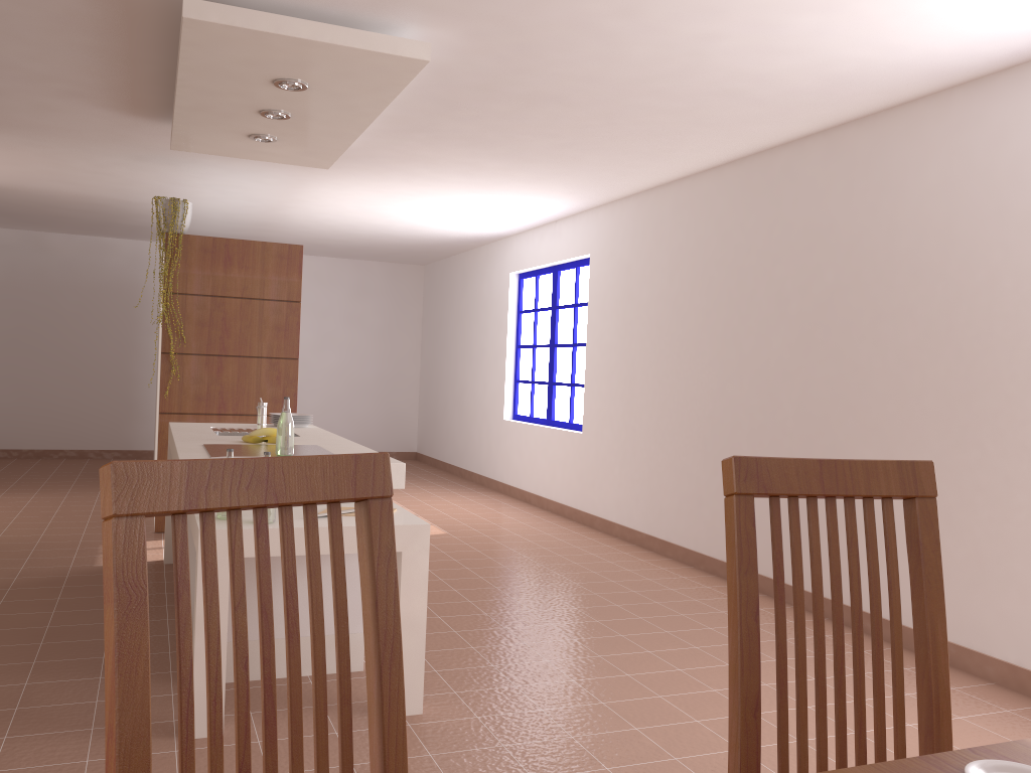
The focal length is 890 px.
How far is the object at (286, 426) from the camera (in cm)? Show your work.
Edge pixels: (285, 397), (285, 455)
True size: about 22.9 cm
Size in pixels = 455 - 397 = 58 px
Distance = focal length * true size / size in pixels = 890 * 22.9 / 58 = 351.4 cm
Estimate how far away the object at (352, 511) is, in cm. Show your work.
Edge pixels: (317, 515), (397, 508)
True size: about 28.7 cm
Size in pixels = sqrt((397 - 317)^2 + (515 - 508)^2) = 80 px
Distance = focal length * true size / size in pixels = 890 * 28.7 / 80 = 319.3 cm
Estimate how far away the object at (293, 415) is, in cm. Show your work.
Edge pixels: (269, 415), (312, 415)
True size: about 25.4 cm
Size in pixels = 312 - 269 = 43 px
Distance = focal length * true size / size in pixels = 890 * 25.4 / 43 = 525.7 cm
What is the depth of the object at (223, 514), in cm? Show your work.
Edge pixels: (228, 448), (220, 520)
True size: about 23.9 cm
Size in pixels = sqrt((228 - 220)^2 + (520 - 448)^2) = 72 px
Distance = focal length * true size / size in pixels = 890 * 23.9 / 72 = 295.4 cm
